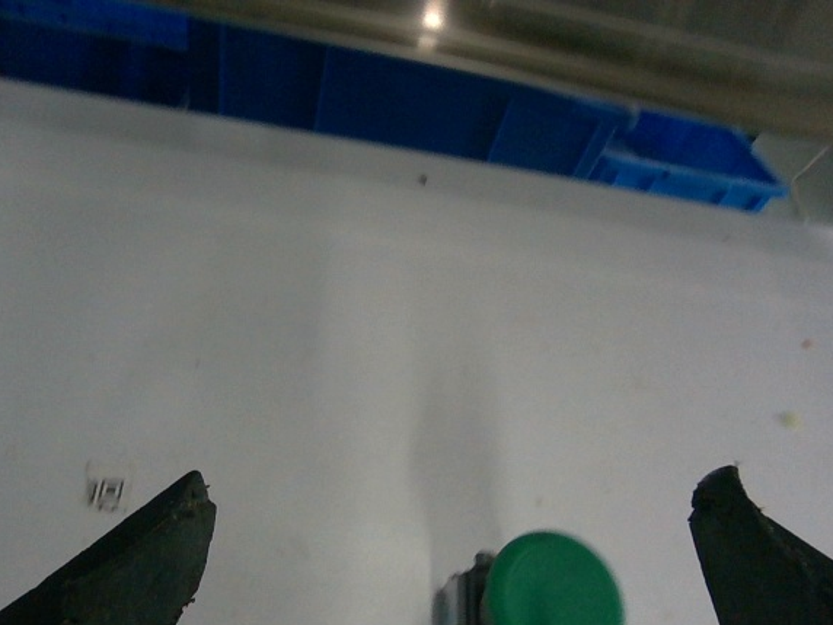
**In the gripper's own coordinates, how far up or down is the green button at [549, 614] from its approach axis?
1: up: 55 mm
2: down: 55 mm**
2

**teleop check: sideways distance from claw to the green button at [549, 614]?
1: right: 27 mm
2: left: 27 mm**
1

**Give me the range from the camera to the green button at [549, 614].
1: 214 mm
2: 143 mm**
2

